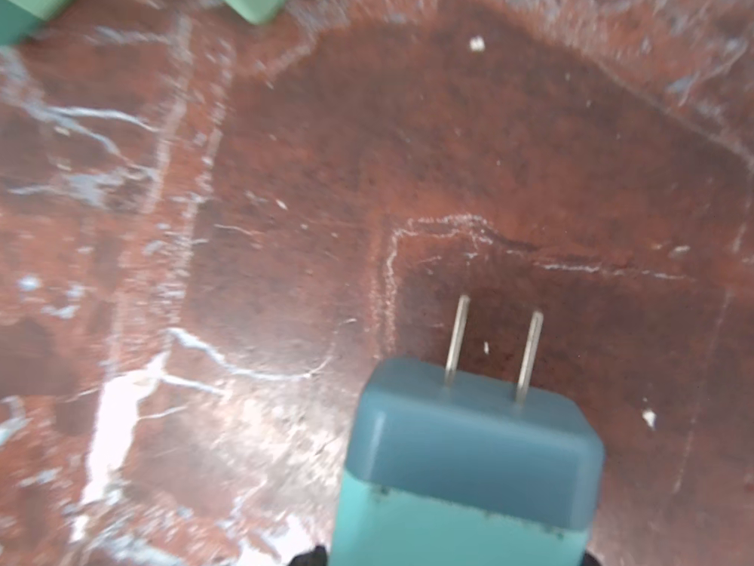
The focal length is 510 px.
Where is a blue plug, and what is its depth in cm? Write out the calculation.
Position in the image: (476, 457)
Opposite edges: (345, 470), (591, 523)
Size in pixels = √((591 − 345)² + (523 − 470)²) = 252 px
True size ≈ 4.0 cm
Distance from the camera = focal length × true size / size in pixels = 510 × 4.0 / 252 = 8.1 cm
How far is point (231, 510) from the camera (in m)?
0.138
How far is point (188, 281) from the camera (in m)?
0.134
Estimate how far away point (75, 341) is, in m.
0.137
